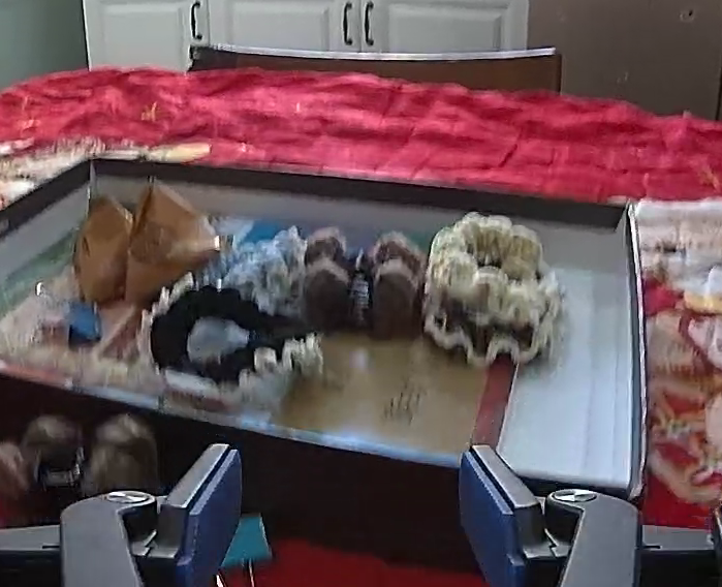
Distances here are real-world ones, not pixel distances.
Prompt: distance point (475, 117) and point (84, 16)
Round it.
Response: 2.04 m

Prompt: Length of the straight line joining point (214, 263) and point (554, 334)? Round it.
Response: 0.16 m

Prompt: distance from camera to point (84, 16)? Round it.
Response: 2.26 m

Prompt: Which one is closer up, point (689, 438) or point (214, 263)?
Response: Point (689, 438)

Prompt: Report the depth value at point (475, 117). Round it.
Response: 0.64 m

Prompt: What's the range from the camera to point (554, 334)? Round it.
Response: 0.31 m

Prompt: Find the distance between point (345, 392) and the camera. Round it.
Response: 0.30 m

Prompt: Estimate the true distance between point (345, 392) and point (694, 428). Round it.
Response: 0.14 m

